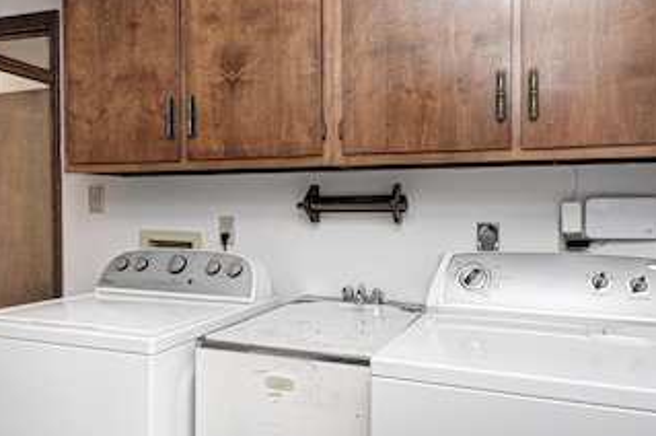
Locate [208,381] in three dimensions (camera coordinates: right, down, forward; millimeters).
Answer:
(-307, 423, 1424)

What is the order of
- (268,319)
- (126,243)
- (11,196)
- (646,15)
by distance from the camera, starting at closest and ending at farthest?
(646,15) → (268,319) → (126,243) → (11,196)

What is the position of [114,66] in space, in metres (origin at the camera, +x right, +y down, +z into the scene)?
(-0.76, -0.54, 1.95)

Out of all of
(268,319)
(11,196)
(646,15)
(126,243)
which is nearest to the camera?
(646,15)

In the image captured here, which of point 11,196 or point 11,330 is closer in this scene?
point 11,330

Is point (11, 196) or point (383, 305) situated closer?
point (383, 305)

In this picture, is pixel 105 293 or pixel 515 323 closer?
pixel 515 323

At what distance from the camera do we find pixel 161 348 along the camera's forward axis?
1.39 metres

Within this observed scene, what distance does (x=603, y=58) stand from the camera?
1.40m

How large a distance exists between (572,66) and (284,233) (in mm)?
1151

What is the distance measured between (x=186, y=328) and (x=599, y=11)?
4.50 feet

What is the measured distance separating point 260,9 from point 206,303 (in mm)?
988

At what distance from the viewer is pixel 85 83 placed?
6.54 feet

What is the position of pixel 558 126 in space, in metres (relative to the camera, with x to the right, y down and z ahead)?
(0.62, -0.25, 1.45)

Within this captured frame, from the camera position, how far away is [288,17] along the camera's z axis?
1.70 meters

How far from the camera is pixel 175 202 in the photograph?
2.30 metres

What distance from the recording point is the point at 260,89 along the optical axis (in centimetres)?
175

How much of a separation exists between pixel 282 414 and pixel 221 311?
0.49 metres

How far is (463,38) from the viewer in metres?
1.52

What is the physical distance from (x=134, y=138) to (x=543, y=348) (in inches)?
58.3

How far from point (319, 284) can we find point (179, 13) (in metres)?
1.07

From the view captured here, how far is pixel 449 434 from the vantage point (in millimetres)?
1065

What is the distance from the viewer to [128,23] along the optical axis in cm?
192
